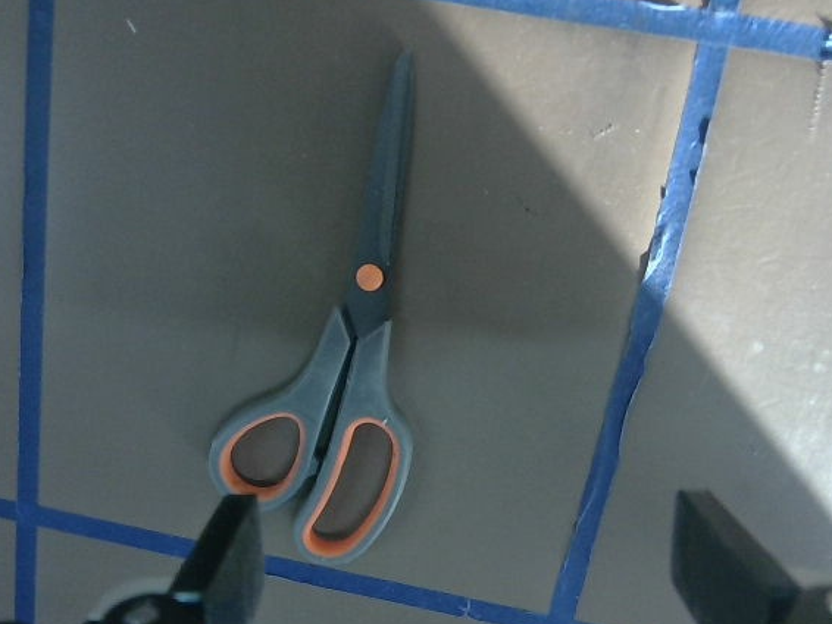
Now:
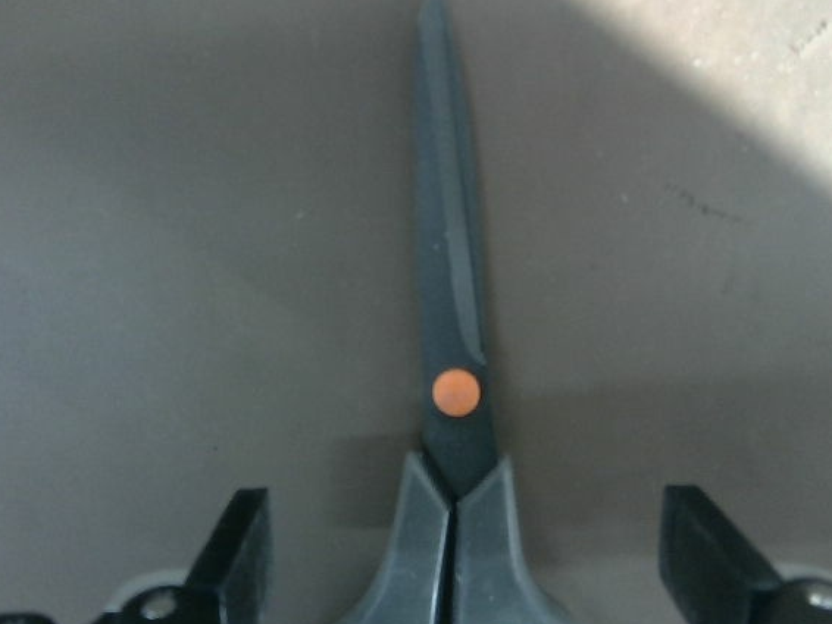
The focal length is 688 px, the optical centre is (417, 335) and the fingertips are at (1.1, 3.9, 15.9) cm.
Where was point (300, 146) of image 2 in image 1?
[313, 115]
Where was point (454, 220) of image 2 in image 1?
[390, 181]
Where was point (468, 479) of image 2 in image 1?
[365, 328]
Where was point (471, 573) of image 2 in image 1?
[355, 380]
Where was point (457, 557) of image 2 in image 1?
[350, 370]
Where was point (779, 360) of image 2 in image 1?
[548, 301]
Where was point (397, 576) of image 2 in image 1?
[314, 373]
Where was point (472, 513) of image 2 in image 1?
[363, 347]
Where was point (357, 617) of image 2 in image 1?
[286, 392]
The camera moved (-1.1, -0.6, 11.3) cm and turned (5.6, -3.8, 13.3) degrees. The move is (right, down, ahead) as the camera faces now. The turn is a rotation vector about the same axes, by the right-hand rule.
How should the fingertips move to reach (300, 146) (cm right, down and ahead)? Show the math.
Match in image 1: (313, 115)
Lens distortion: small
With the camera's turn undone = (313, 115) rotated by (-5.6, 3.8, -13.3) degrees = (322, 212)
Shift in y = 212 - 146 = 66 px
Pixels from centre = 212 - 335 = -123 px
Depth = (focal length * move down - pixels from centre * move ahead) / shift = (688 * (-0.6) - (-123) * 11.3) / 66 = (-412.8 - (-1389.9)) / 66 = 977.1 / 66 = 14.8 cm
Right of the camera = (x - centre x) * depth / focal length = (300 - 417) * 14.8 / 688 = -2.5 cm
Down from the camera = (y - centre y) * depth / focal length = (146 - 335) * 14.8 / 688 = -4.1 cm
From the fingertips = (right, down, depth) - fingertips = (-2.5, -4.1, 14.8) - (1.1, 3.9, 15.9) = (-3.6, -8.0, -1.1) cm
If I closed now, would that point be between the fingertips? no
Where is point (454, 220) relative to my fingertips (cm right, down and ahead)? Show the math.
Match in image 1: (390, 181)
Lens distortion: small
With the camera's turn undone = (390, 181) rotated by (-5.6, 3.8, -13.3) degrees = (409, 255)
Shift in x = 409 - 454 = -45 px
Pixels from centre = 409 - 417 = -8 px
Depth = (focal length * move right - pixels from centre * move ahead) / shift = (688 * (-1.1) - (-8) * 11.3) / (-45) = (-756.8 - (-90.4)) / (-45) = -666.4 / (-45) = 14.8 cm
Right of the camera = (x - centre x) * depth / focal length = (454 - 417) * 14.8 / 688 = 0.8 cm
Down from the camera = (y - centre y) * depth / focal length = (220 - 335) * 14.8 / 688 = -2.5 cm
From the fingertips = (right, down, depth) - fingertips = (0.8, -2.5, 14.8) - (1.1, 3.9, 15.9) = (-0.3, -6.4, -1.1) cm
If I closed now, would that point be between the fingertips? no
